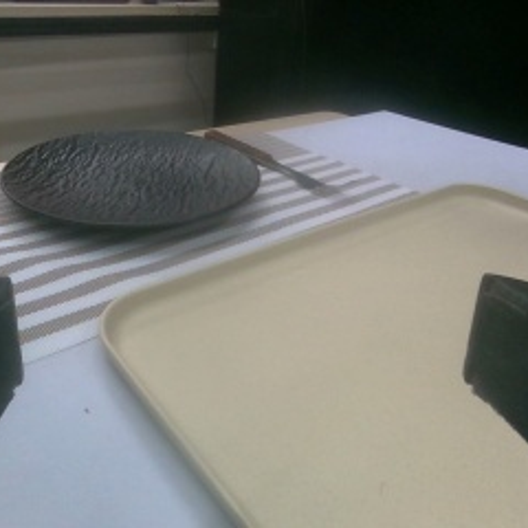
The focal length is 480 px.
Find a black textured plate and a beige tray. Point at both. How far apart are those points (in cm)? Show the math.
Black textured plate: at (139, 179), depth ≈ 41.5 cm
Beige tray: at (289, 353), depth ≈ 24.2 cm
Offset in the image plane ≈ 15.2 cm
Depth offset = 41.5 - 24.2 = 17.3 cm
Total distance = √(offset in the image plane² + depth offset²) = √(15.2² + 17.3²) = 23.0 cm
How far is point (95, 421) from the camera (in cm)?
20.4
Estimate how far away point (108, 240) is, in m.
0.338
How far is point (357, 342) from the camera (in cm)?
25.1
